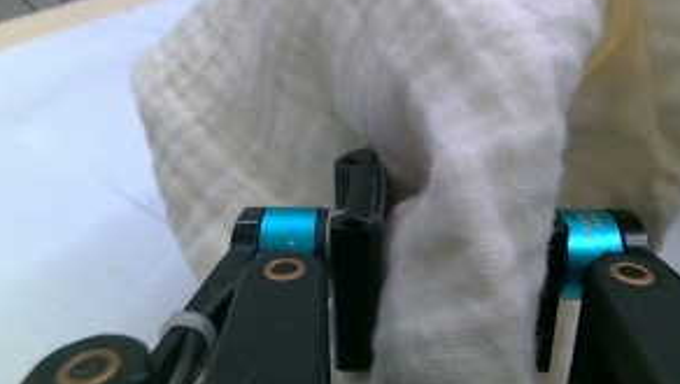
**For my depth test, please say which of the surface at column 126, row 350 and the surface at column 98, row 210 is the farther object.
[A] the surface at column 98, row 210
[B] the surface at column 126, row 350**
A

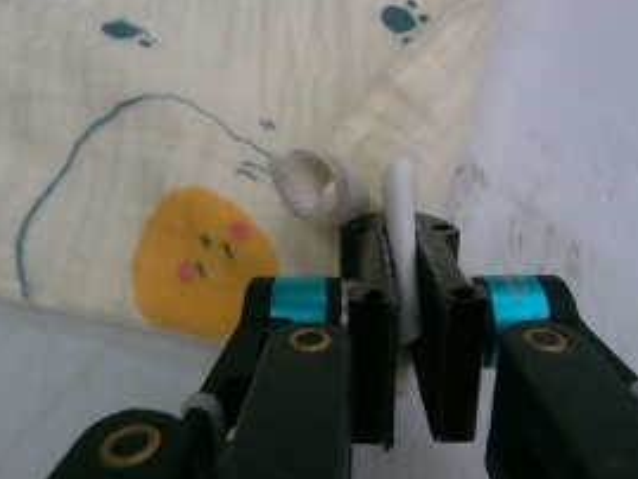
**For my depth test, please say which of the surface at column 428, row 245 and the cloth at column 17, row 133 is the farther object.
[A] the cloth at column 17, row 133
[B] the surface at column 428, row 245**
A

